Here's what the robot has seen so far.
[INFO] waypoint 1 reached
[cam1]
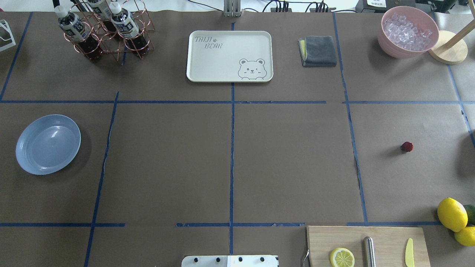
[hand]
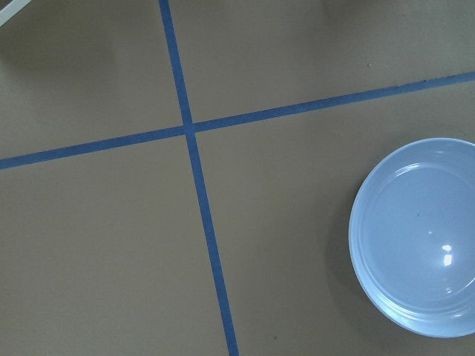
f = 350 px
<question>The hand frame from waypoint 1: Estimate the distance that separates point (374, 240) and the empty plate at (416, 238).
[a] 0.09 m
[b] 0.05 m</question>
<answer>[b]</answer>
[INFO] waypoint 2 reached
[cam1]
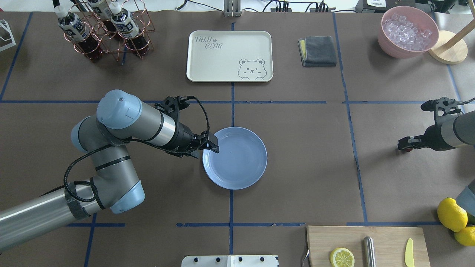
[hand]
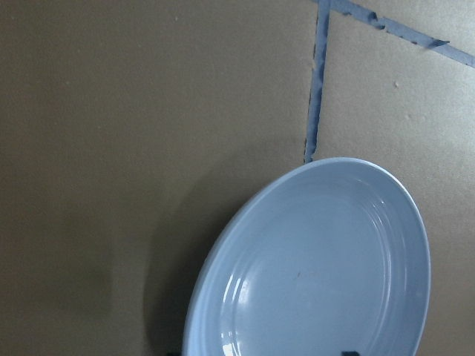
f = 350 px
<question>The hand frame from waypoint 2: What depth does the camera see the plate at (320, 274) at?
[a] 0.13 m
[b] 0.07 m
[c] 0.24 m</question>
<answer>[c]</answer>
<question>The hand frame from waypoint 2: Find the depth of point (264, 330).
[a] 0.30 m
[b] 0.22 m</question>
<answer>[b]</answer>
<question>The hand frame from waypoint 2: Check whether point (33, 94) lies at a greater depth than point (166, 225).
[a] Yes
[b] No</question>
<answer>[b]</answer>
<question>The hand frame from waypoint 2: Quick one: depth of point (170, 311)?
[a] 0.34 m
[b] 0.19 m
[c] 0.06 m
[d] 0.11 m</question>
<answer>[b]</answer>
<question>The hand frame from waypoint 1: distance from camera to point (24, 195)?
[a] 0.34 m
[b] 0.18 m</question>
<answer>[a]</answer>
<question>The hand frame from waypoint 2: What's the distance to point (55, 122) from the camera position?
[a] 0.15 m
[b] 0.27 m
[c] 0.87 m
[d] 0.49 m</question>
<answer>[a]</answer>
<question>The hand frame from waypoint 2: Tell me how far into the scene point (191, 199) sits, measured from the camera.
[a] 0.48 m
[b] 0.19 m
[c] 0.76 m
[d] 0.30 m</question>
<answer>[b]</answer>
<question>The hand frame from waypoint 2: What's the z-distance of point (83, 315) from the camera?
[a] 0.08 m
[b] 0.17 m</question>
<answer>[b]</answer>
